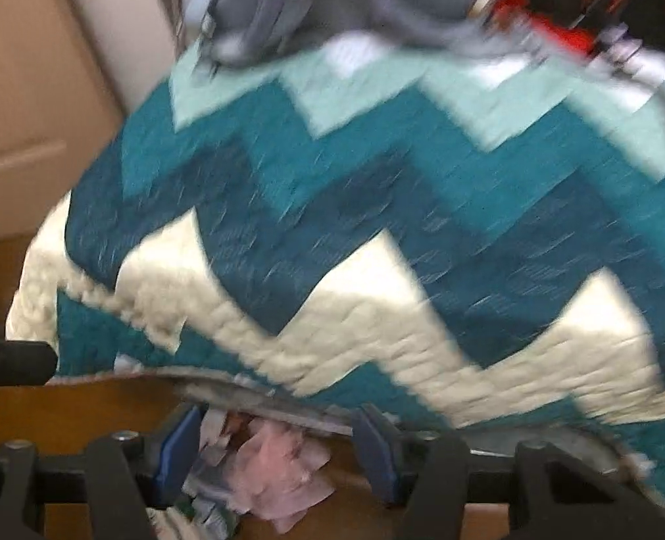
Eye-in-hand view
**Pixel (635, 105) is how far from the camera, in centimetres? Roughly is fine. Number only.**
40

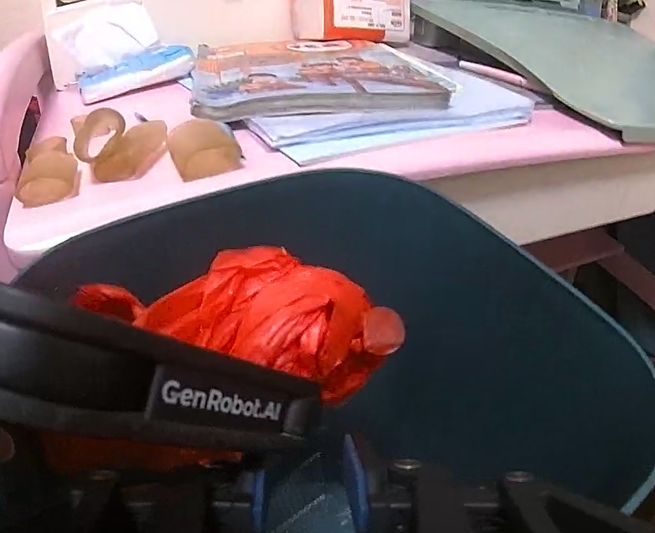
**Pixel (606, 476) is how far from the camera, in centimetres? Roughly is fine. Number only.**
18

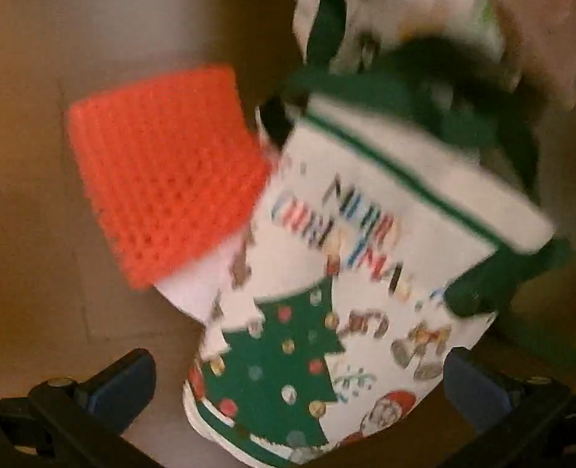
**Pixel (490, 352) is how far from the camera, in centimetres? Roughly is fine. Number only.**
26

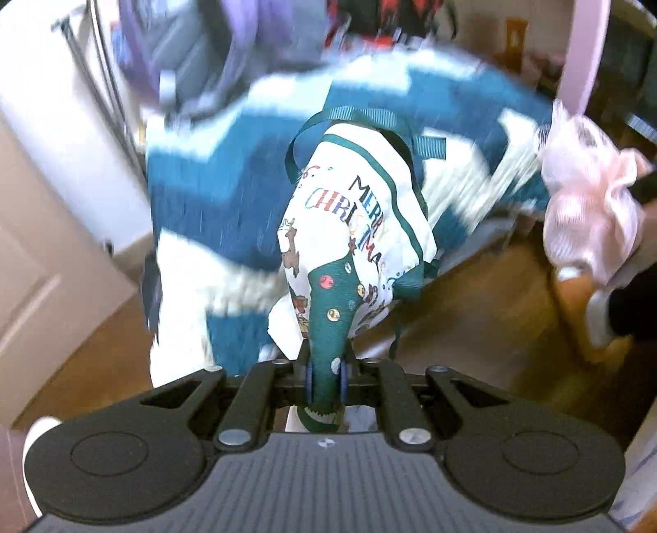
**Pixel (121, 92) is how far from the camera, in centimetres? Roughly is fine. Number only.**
41

